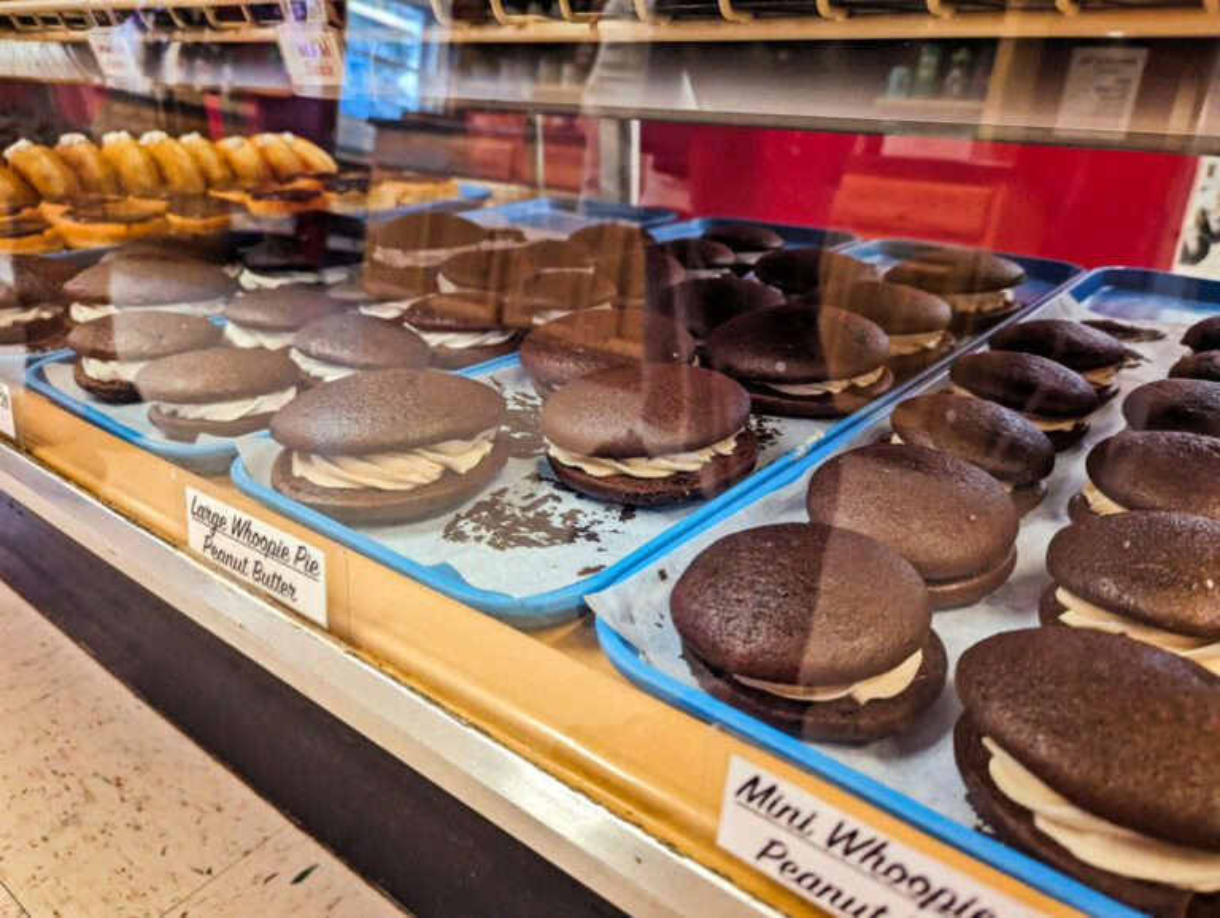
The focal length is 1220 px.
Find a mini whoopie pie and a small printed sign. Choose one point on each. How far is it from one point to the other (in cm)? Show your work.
Mini whoopie pie: at (812, 631), depth ≈ 33.7 cm
Small printed sign: at (841, 855), depth ≈ 29.0 cm
Gap across the image ≈ 4.7 cm
Depth gap = 33.7 - 29.0 = 4.7 cm
Distance = √(gap across the image² + depth gap²) = √(4.7² + 4.7²) = 6.6 cm
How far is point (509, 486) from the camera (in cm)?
47.7
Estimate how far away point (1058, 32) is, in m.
0.316
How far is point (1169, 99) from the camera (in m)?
0.311
